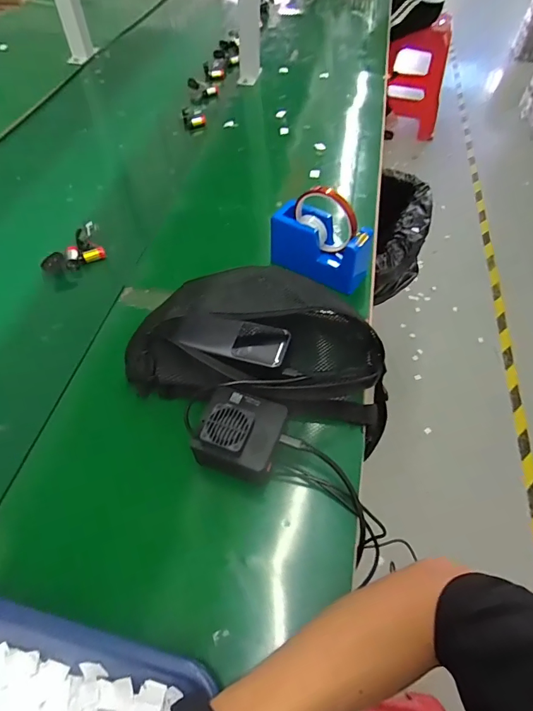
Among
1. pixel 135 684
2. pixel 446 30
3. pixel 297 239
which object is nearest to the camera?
pixel 135 684

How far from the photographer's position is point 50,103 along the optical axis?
0.962m

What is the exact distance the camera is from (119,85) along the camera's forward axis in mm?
1035

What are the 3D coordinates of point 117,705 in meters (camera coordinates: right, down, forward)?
(-0.109, 0.256, 0.301)

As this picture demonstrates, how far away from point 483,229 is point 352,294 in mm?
1527

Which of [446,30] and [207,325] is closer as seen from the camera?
[207,325]

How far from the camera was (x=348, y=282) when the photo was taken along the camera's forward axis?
544 mm

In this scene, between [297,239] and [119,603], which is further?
[119,603]

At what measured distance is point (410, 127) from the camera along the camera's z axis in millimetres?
2230

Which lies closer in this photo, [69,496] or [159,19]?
[69,496]

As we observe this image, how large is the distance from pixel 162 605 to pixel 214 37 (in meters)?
1.372

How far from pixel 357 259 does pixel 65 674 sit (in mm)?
496

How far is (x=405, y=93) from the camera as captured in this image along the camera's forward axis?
229.6 cm

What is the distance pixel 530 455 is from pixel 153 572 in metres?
1.115

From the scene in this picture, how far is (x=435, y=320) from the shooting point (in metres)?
1.593

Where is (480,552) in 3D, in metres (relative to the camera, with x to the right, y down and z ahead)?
(0.627, 0.574, 1.193)

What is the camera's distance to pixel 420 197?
103.1 centimetres

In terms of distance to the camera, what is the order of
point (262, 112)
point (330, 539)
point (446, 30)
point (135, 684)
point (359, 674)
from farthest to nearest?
point (446, 30)
point (262, 112)
point (330, 539)
point (135, 684)
point (359, 674)

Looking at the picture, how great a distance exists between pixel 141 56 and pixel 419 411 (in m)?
1.321

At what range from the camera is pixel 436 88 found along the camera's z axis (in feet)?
7.221

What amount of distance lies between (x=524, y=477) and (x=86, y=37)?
1.651m

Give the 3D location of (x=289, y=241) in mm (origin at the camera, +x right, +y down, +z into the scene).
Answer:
(31, -154, 555)

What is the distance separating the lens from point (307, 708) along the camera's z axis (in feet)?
0.821
